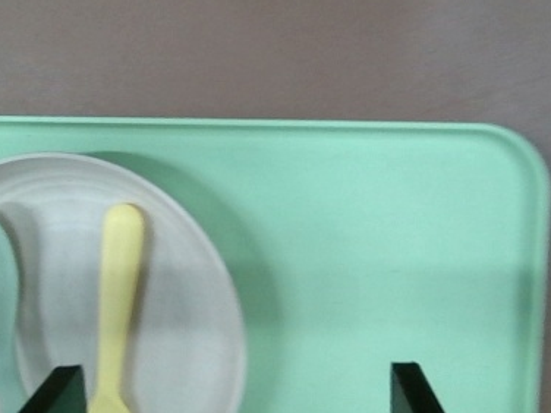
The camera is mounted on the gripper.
Which way should I jog the tool to line it up with the fork at (123, 221), left or right?
Answer:
left
What's the range from the camera to the fork at (123, 221) (cm)? A rough figure will do.
Answer:
30
Is my end effector aligned on the plate at (186, 359) inside 5 cm? Return a boolean.
Answer:
false
From the wrist camera, does the tray at (378, 243) show up left or right of the gripper?
Answer:
right
How far ahead of your fingertips is the plate at (186, 359), counting only the way the gripper faces (cm)? A rough figure will do.
Answer:
14
What is the vertical displacement of the fork at (123, 221) from the gripper axis in the gripper's own frame (cm)? A rough figure will do.
Answer:
up by 2
